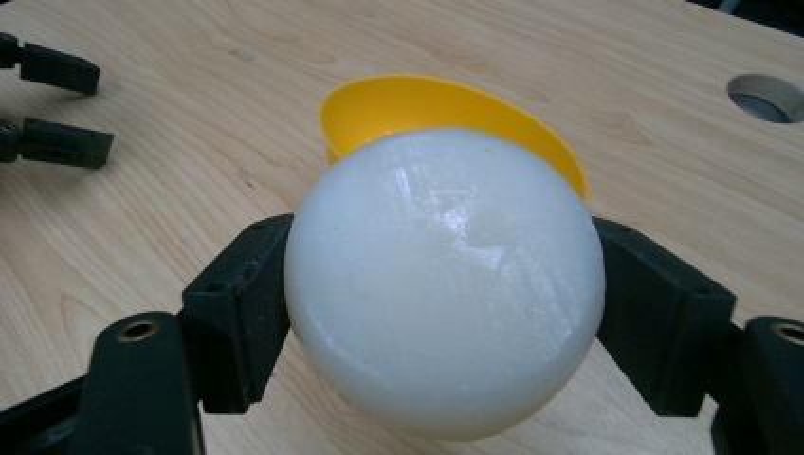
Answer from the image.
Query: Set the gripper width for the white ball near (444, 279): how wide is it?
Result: 6.0 cm.
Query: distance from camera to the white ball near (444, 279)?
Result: 7.3 cm.
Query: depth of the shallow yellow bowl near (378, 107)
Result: 21.2 cm.
